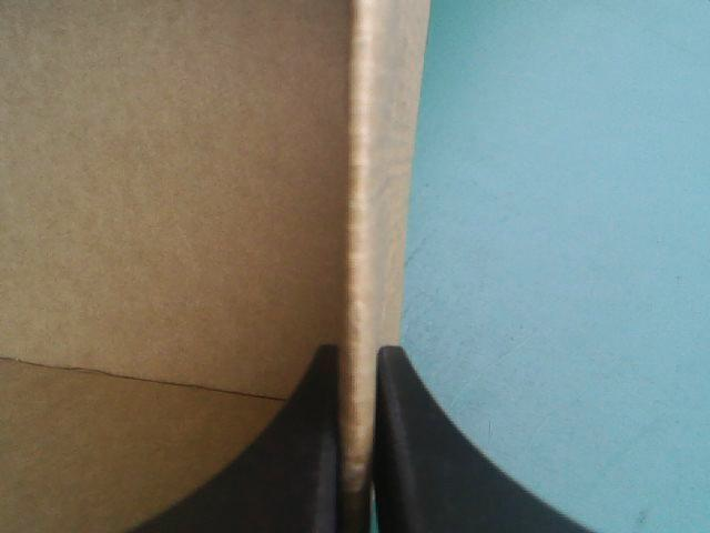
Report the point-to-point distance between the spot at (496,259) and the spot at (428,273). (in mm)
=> ~46 millimetres
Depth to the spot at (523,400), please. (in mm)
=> 333 millimetres from the camera.
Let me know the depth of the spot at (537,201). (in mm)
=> I'd estimate 372 millimetres.
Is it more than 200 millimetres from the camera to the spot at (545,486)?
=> yes
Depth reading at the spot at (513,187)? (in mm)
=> I'd say 374 millimetres.
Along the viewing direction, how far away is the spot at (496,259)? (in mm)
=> About 359 millimetres.
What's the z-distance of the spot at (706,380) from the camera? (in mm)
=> That's 341 millimetres.
